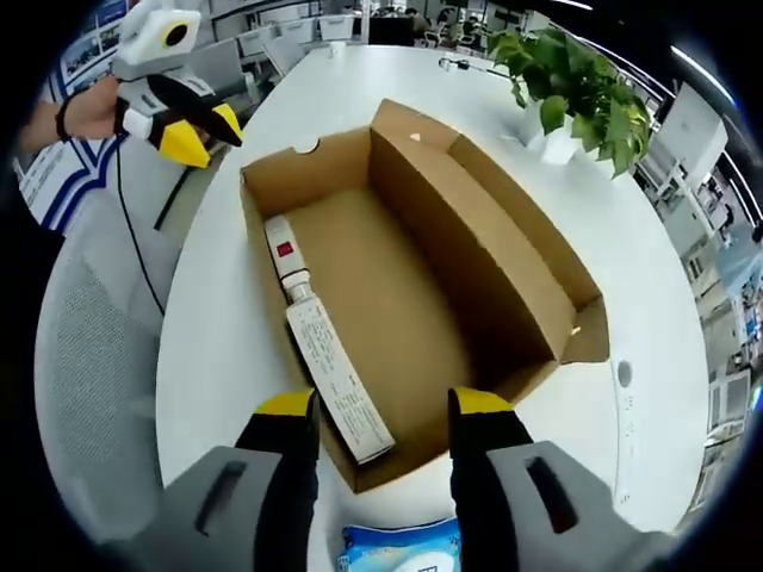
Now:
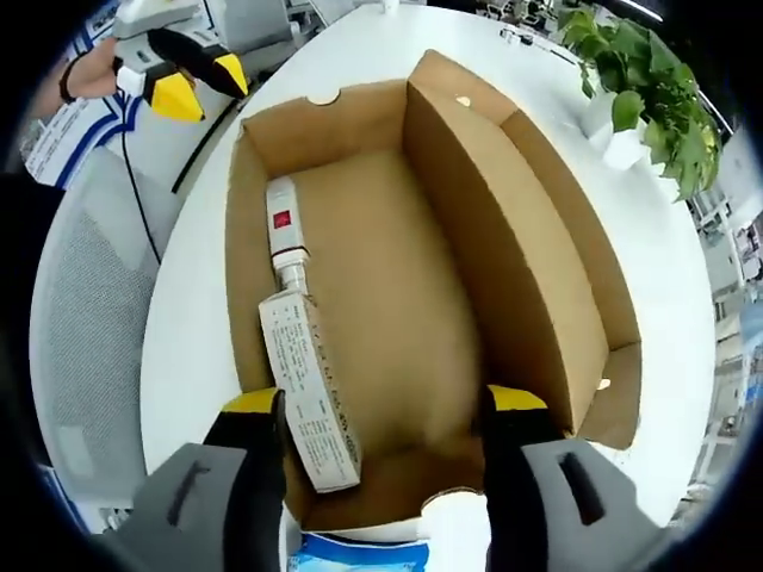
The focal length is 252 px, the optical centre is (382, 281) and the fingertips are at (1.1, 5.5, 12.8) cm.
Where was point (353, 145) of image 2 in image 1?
[331, 185]
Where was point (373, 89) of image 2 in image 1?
[345, 137]
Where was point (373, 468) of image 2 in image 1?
[403, 430]
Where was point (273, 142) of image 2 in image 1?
[268, 187]
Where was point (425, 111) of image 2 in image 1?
[387, 150]
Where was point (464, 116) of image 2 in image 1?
[418, 149]
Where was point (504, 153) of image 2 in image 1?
[455, 173]
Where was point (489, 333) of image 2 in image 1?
[468, 313]
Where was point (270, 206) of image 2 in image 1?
[271, 240]
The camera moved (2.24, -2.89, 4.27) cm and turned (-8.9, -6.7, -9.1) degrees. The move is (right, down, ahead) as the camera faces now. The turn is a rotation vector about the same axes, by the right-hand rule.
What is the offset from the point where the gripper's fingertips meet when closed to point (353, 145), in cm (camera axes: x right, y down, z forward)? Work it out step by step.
Same point in image 1: (331, 185)
Lens distortion: noticeable, but triangulation still works here
Corrected for the turn = (331, 185) rotated by (8.9, 6.7, 9.1) degrees = (378, 134)
Shift in x = 378 - 353 = 25 px
Pixels from centre = 378 - 382 = -4 px
Depth = (focal length * move right - pixels from centre * move ahead) / shift = (252 * 2.24 - (-4) * 4.27) / 25 = (564.48 - (-17.08)) / 25 = 581.56 / 25 = 23.3 cm
Right of the camera: about -3.0 cm
Down from the camera: about -14.1 cm
Offset = (right, down, depth) - fingertips = (-3.0, -14.1, 23.3) - (1.1, 5.5, 12.8) = (-4.1, -19.6, 10.5) cm
Would the fingertips close on that exact spot? no
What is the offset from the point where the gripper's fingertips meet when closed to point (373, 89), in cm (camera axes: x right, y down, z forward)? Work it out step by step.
Same point in image 1: (345, 137)
Lens distortion: noticeable, but triangulation still works here
Corrected for the turn = (345, 137) rotated by (8.9, 6.7, 9.1) degrees = (401, 78)
Shift in x = 401 - 373 = 28 px
Pixels from centre = 401 - 382 = 19 px
Depth = (focal length * move right - pixels from centre * move ahead) / shift = (252 * 2.24 - 19 * 4.27) / 28 = (564.48 - 81.13) / 28 = 483.35 / 28 = 17.3 cm
Right of the camera: about -0.8 cm
Down from the camera: about -16.7 cm
Offset = (right, down, depth) - fingertips = (-0.8, -16.7, 17.3) - (1.1, 5.5, 12.8) = (-1.9, -22.2, 4.5) cm
Would the fingertips close on that exact spot? no
